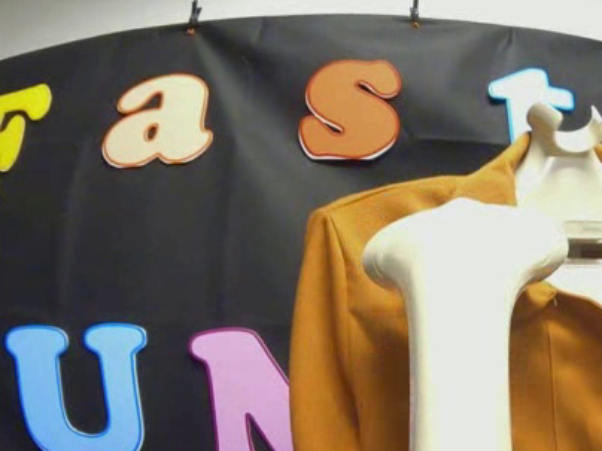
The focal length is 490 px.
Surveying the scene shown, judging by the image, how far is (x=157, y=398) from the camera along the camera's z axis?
2.602 feet

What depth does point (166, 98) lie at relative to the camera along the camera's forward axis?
97.2cm

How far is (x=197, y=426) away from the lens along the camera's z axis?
0.776 m

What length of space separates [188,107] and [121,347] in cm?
53.3

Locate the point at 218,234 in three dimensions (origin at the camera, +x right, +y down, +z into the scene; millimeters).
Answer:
(-153, 15, 888)

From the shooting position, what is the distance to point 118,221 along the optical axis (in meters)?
0.892

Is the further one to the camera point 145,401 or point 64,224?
point 64,224

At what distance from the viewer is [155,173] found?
36.28 inches

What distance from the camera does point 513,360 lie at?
281mm

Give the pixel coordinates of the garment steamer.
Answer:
[459,439]

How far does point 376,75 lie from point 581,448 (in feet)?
2.972

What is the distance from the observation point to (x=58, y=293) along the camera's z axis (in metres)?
0.844

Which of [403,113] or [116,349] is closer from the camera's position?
[116,349]

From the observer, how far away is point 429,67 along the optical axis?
983mm

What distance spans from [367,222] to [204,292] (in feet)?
1.865

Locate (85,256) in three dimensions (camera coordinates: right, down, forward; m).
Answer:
(-0.418, 0.048, 0.868)

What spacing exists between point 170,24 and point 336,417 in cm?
107.8

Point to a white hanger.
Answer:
[578,174]

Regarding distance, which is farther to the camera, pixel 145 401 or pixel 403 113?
pixel 403 113
